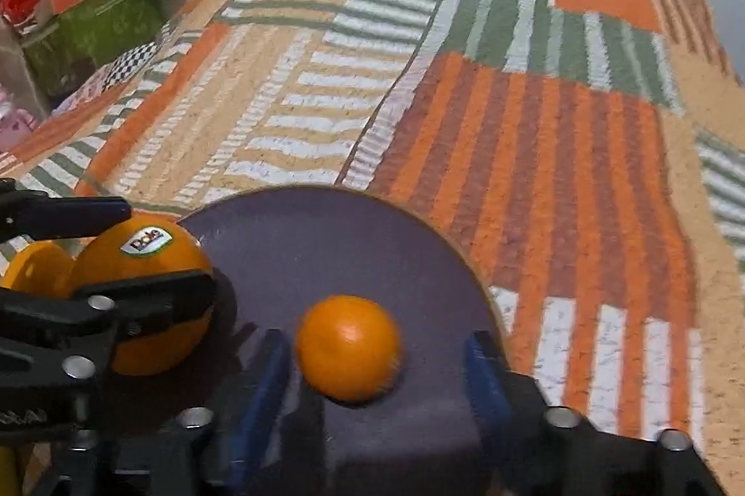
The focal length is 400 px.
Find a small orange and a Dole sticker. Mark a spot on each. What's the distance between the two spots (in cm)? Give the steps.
Small orange: pixel (349, 346), depth ≈ 12.6 cm
Dole sticker: pixel (147, 241), depth ≈ 13.0 cm
Offset across the image ≈ 8.2 cm
Depth offset = 13.0 - 12.6 = 0.4 cm
Total distance = √(offset across the image² + depth offset²) = √(8.2² + 0.4²) = 8.2 cm
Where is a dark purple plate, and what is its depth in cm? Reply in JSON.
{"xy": [323, 236], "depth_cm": 17.4}
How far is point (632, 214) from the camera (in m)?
0.178
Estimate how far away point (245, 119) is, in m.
0.261
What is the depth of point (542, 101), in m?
0.237
